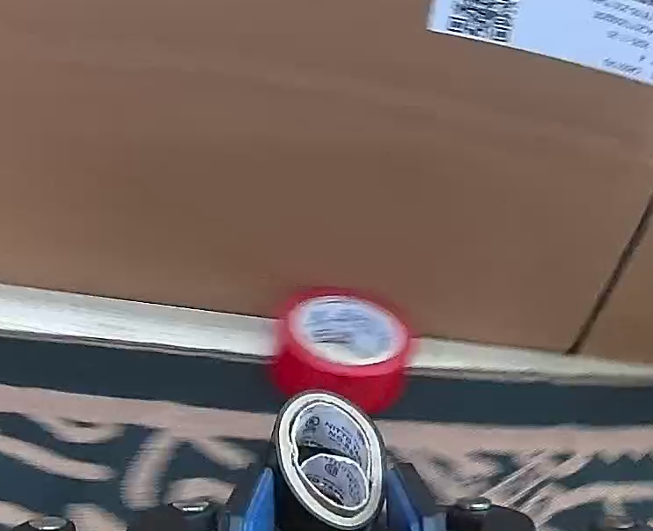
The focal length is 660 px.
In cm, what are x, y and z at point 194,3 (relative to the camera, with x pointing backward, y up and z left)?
(-17.3, 7.4, 3.7)

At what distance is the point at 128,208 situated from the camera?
20.8cm

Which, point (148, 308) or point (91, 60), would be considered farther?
point (148, 308)

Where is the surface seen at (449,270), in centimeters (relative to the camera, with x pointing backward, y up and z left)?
(-22.6, -0.2, -4.2)

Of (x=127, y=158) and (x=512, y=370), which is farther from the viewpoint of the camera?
(x=512, y=370)

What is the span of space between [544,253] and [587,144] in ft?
0.141

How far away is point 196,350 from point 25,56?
11.6cm

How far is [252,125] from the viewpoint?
0.194m

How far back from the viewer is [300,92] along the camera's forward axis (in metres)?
0.189

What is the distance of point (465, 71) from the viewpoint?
0.610 ft

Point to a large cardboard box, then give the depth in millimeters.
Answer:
(249,32), 178 millimeters

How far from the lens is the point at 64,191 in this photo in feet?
0.667

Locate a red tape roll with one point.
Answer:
(342,350)

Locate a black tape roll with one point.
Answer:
(328, 484)

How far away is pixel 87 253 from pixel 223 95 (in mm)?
75

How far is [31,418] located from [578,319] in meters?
0.200

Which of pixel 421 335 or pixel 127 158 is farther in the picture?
pixel 421 335

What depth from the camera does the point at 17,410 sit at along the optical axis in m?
0.191

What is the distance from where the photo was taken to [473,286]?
0.230 m

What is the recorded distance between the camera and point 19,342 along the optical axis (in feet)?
0.703
